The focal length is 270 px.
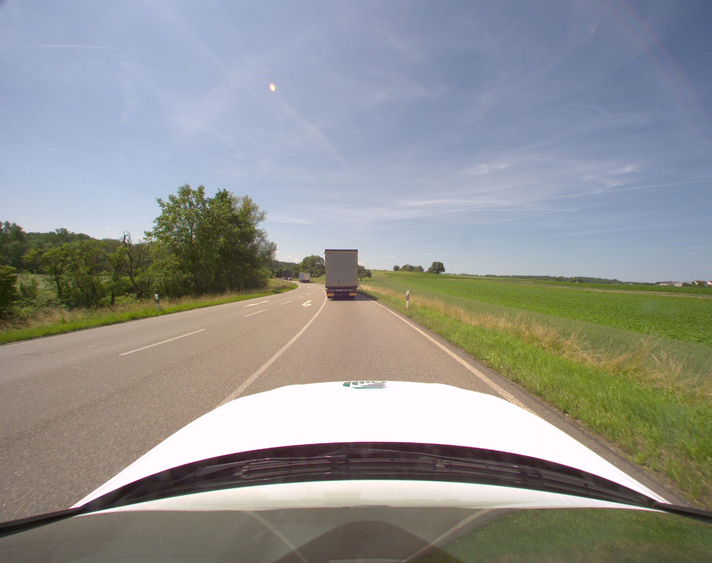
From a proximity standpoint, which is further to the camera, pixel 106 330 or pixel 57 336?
pixel 106 330

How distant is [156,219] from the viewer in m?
27.0

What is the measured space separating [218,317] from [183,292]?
56.3ft

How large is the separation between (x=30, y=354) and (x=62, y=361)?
1.52 m

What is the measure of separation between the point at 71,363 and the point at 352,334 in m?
5.95

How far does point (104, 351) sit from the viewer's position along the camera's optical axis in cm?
624

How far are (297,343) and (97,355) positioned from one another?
13.7ft

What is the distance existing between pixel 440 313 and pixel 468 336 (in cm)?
563

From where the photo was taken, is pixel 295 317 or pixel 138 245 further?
pixel 138 245

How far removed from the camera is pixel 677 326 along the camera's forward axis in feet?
55.2

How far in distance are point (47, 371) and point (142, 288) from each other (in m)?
21.2

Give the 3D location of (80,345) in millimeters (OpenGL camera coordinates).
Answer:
(-7060, -1636, -6699)

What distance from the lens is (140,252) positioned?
23364mm

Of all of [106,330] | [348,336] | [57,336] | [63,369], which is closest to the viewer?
[63,369]

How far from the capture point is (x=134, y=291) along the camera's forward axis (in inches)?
845

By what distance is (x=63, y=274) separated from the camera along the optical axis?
16.7 m

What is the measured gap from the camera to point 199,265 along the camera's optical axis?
30078 mm

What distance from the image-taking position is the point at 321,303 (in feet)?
61.2

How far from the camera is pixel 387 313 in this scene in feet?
40.7

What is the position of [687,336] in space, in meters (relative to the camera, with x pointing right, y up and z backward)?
(17.14, -2.93, -14.00)

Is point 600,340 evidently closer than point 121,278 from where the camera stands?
Yes

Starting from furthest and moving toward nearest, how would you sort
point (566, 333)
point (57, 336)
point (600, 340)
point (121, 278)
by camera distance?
point (121, 278) > point (566, 333) > point (600, 340) > point (57, 336)

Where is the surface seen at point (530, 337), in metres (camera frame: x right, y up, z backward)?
(4.50, -1.50, -7.05)
